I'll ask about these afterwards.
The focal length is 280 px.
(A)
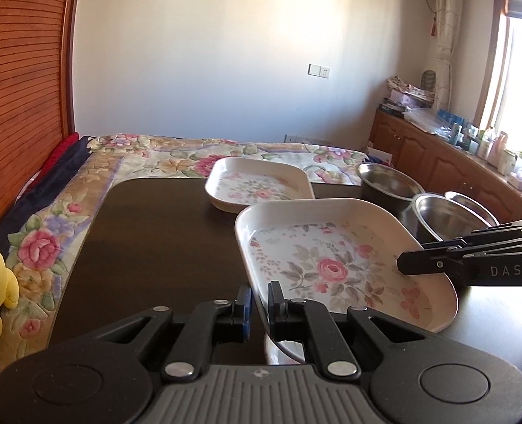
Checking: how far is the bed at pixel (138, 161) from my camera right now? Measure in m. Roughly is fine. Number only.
1.0
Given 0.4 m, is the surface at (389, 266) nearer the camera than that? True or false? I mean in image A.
True.
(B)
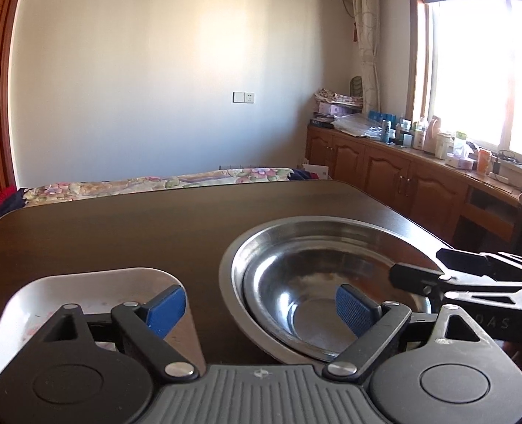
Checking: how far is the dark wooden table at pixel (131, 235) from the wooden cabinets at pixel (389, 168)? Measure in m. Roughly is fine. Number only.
1.5
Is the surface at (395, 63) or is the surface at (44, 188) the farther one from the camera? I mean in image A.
surface at (395, 63)
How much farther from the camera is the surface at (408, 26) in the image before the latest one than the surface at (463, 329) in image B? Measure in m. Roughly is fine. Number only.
1.6
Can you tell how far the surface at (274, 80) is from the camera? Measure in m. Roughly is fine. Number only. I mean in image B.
2.0
